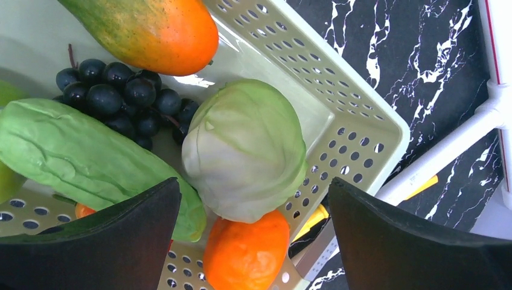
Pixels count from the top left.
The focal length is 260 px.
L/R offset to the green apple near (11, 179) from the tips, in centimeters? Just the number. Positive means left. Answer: +14.0
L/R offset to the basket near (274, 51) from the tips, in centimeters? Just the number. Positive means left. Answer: -1.7
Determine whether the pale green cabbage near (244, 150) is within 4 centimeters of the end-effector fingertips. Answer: yes
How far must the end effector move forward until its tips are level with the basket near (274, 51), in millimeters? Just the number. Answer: 104
